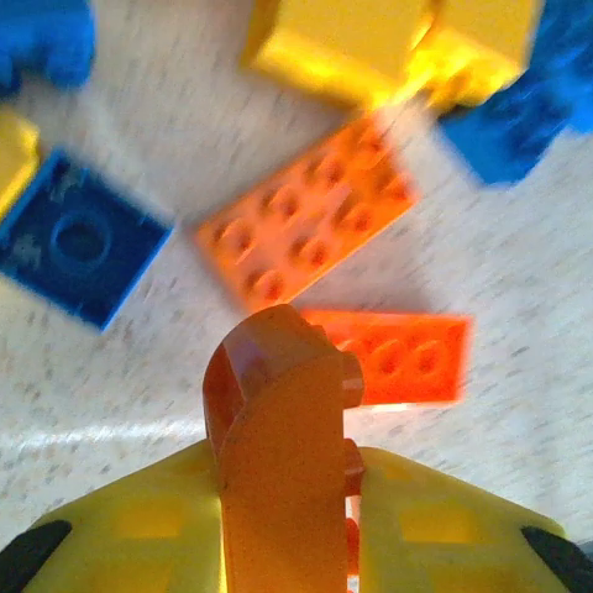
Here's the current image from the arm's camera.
Query: How wide must the gripper open to fit around the orange brick located at column 269, row 243? [meters]
Result: It measures about 0.030 metres.
Query: I'd like the distance from the camera to the blue brick located at column 72, row 241. [meters]
Result: Around 0.113 metres.
Query: What's the range from the camera to the orange brick located at column 269, row 243? [meters]
Result: It's 0.132 metres away.
